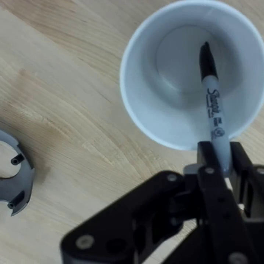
Seen from the camera, of the surface at (68,30) and the surface at (162,129) the further one is the surface at (68,30).
The segment joining the surface at (68,30) and the marker at (213,99) has a length of 17.0 cm.
Along the camera's viewing axis, the marker at (213,99) is 17.3 cm out.
